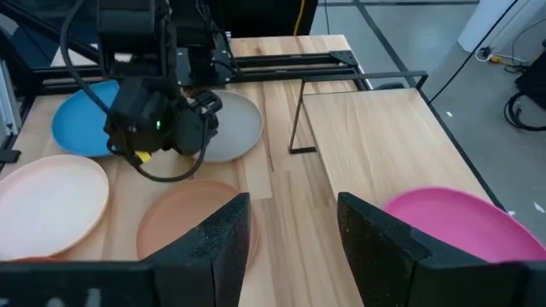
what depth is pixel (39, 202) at The camera is 455 millimetres from pixel (39, 202).
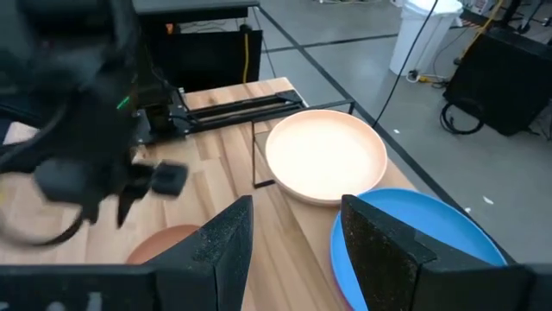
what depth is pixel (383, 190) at The camera is 382 millimetres from pixel (383, 190).
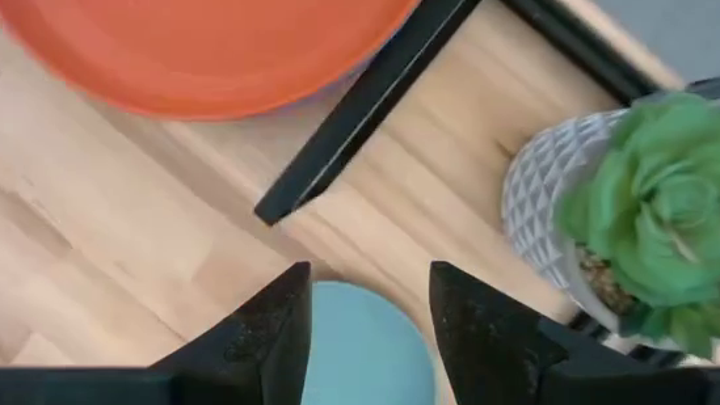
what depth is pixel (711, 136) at The camera is 207 millimetres from pixel (711, 136).
